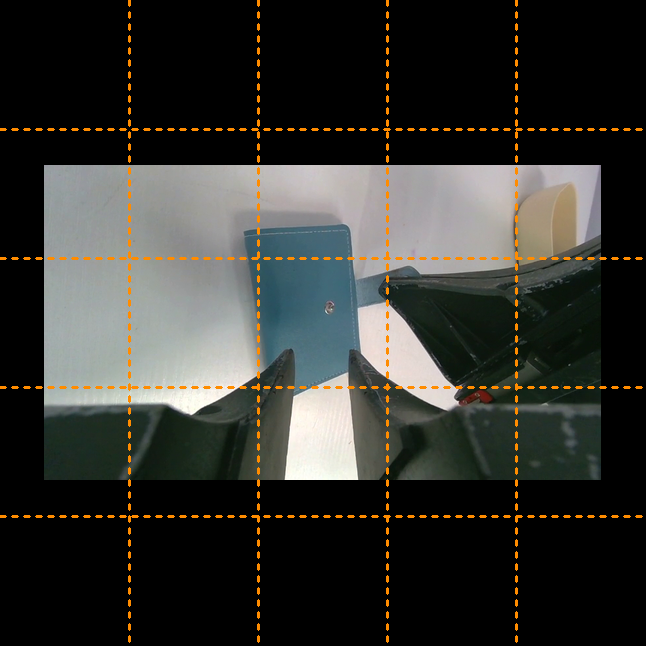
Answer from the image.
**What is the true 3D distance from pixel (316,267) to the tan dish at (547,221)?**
34.2 centimeters

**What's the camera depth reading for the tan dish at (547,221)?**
34.9 centimeters

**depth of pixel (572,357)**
12.7 centimeters

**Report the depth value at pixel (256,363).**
18.1 centimeters

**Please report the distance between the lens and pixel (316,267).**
18.1 centimeters

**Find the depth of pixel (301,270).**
17.6 centimeters

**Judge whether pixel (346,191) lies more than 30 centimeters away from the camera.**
no

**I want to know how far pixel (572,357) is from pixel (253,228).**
17.7 centimeters

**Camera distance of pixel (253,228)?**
17.0 centimeters

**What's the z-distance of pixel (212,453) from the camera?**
4.7 centimeters

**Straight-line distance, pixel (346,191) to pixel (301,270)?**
7.8 centimeters

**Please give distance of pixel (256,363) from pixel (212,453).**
13.6 centimeters

